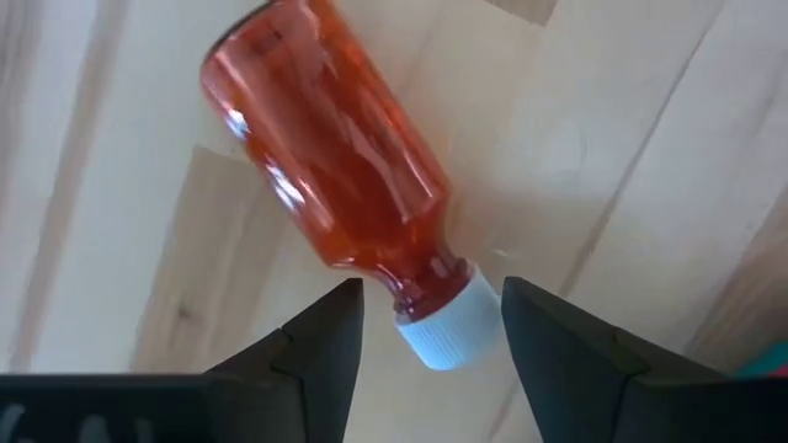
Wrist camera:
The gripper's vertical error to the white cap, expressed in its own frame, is 1.2 centimeters down.
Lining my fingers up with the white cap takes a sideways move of 0.5 centimeters to the right.
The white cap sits 11.0 centimeters from the camera.
